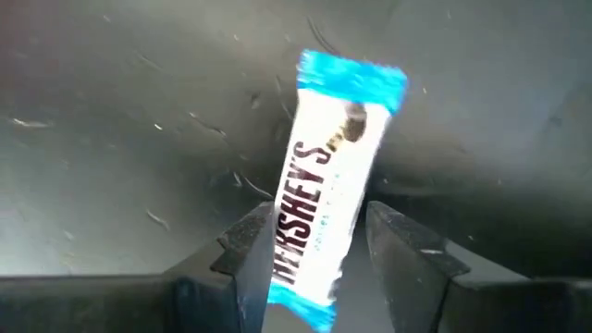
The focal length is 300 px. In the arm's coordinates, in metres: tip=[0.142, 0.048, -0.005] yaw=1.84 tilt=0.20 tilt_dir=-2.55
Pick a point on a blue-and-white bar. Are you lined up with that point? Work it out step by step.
Blue-and-white bar: pixel (328, 185)
Going straight down, the gripper lands at: (324, 215)
Gap right in the picture ≈ 0.002 m
Gap up in the picture ≈ 0.013 m
Picture right, in the arm's axes = (cos(yaw), sin(yaw)) = (cos(1.84), sin(1.84)) = (-0.266, 0.964)
Picture up, in the arm's axes = (-sin(yaw), cos(yaw)) = (-0.964, -0.266)
Move = gap right × picture right + gap up × picture up = 0.002 × (-0.266, 0.964) + 0.013 × (-0.964, -0.266) = (-0.013, -0.002) m
New position = tip + move = (0.142, 0.048) + (-0.013, -0.002) = (0.129, 0.046) m
Length of the move = √((-0.013)² + (-0.002)²) = 0.013 m
Lined up (within 0.02 m)? 0.013 < 0.02, so yes
